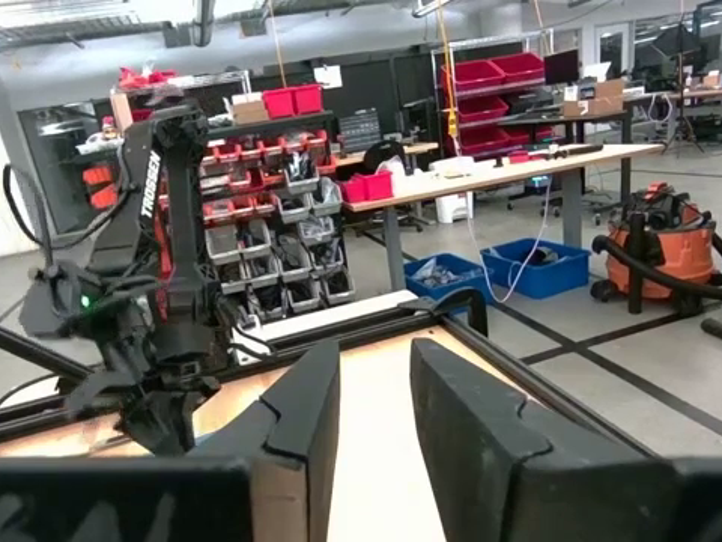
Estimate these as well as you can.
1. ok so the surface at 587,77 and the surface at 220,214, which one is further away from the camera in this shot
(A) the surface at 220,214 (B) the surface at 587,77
(B)
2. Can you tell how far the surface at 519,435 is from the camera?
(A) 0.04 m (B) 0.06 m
(B)
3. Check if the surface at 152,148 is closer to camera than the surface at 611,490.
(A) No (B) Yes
(A)
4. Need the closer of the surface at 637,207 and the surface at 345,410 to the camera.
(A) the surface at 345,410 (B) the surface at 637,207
(A)
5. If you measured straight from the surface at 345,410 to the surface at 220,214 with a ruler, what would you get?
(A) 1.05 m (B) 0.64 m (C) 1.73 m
(C)
